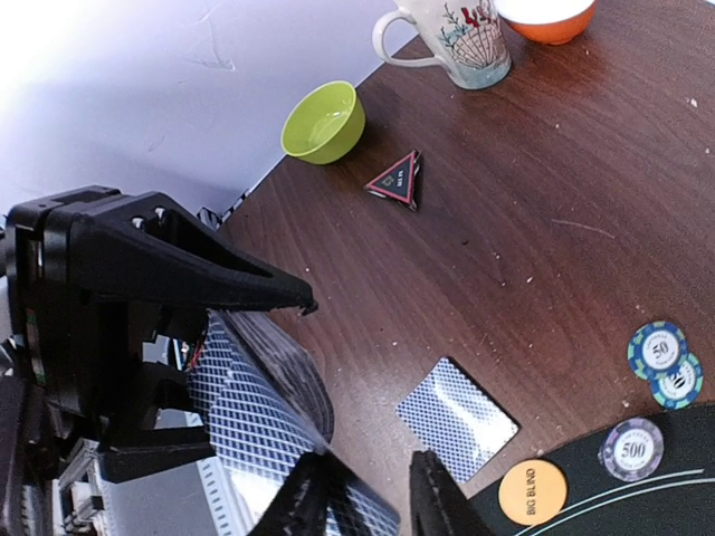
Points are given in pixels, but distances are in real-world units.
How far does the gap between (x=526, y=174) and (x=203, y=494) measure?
50.2 centimetres

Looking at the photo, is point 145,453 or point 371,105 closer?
point 145,453

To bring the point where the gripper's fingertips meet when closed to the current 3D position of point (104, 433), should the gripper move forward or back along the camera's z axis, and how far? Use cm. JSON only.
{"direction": "forward", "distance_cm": 1.9}

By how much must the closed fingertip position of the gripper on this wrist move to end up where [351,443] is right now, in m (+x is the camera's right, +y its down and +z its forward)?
(-0.012, 0.104, 0.219)

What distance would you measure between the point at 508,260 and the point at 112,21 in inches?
21.38

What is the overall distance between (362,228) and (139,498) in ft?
1.790

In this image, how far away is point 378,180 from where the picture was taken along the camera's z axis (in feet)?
1.295

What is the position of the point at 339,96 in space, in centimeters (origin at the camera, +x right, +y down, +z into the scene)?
(-3.0, -21.0, 44.2)

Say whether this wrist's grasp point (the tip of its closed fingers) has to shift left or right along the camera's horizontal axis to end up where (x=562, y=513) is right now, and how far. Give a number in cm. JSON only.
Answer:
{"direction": "right", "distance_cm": 13.6}

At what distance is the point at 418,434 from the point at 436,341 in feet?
0.258

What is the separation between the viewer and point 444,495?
0.068 metres

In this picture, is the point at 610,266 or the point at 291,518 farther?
the point at 610,266

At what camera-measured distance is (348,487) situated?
0.084m

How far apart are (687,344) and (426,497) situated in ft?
0.796

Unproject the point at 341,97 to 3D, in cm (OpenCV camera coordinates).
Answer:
(-2.7, -20.8, 44.1)

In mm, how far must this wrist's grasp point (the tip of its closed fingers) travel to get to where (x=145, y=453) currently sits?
85

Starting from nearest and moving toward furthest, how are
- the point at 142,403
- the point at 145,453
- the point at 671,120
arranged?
the point at 145,453 → the point at 142,403 → the point at 671,120

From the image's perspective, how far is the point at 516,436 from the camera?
0.241 meters

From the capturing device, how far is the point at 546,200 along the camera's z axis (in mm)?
291

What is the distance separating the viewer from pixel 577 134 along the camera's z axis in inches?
11.52

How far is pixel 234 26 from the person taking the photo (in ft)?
1.387

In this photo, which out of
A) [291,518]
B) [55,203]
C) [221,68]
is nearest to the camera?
[291,518]

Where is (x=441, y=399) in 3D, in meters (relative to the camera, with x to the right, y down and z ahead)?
(0.062, 0.106, 0.283)

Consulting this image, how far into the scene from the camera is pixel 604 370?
223mm

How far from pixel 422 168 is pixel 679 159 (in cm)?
25.0

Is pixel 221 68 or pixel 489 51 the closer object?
pixel 489 51

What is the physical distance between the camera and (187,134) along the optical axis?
506mm
